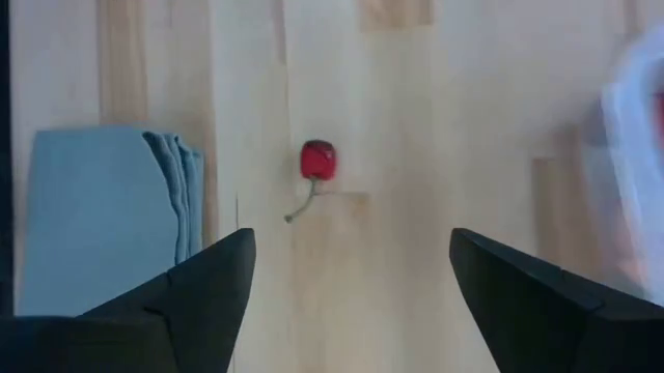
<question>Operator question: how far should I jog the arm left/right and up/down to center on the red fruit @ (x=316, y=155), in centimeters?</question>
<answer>1.8 to the left and 0.7 up</answer>
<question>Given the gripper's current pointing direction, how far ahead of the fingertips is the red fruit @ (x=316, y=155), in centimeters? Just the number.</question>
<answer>7.9</answer>
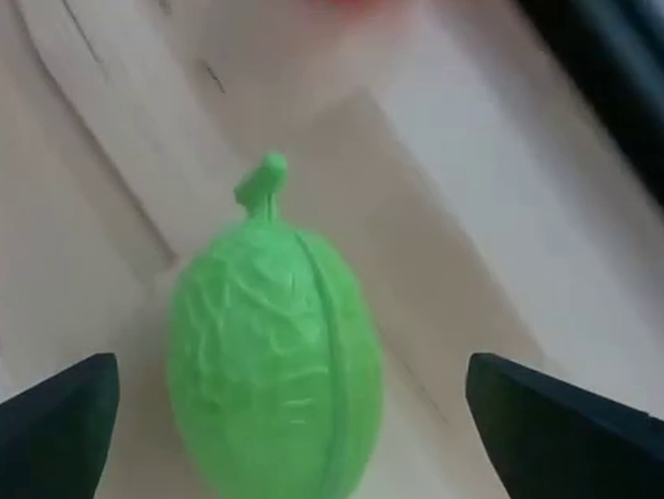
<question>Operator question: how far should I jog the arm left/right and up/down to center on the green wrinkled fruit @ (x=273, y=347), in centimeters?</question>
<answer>0.8 to the left and 0.7 up</answer>
